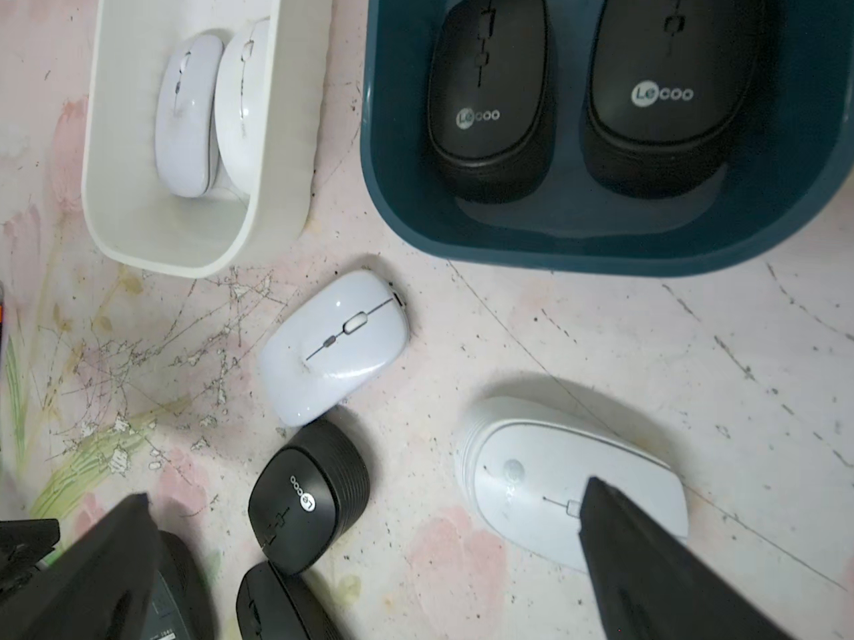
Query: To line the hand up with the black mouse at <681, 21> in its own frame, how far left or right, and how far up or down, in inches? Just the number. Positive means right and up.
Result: (4.8, 3.4)
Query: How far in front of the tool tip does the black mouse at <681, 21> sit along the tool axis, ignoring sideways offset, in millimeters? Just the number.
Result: 136
